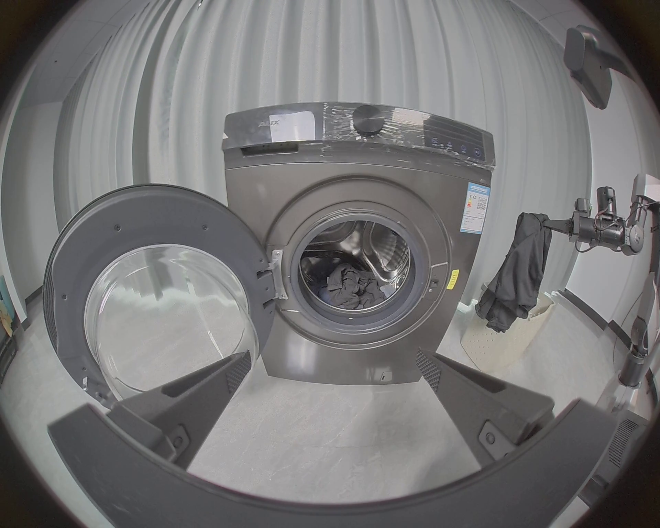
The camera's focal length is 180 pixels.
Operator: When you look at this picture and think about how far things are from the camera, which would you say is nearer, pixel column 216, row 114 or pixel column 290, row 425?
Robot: pixel column 290, row 425
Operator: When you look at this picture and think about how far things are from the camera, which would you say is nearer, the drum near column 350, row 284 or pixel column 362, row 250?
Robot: the drum near column 350, row 284
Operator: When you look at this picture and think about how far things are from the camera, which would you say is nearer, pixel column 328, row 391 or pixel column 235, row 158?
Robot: pixel column 235, row 158
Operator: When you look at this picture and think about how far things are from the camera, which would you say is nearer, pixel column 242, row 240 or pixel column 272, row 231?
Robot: pixel column 242, row 240
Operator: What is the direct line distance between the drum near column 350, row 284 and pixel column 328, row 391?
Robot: about 41.6 cm
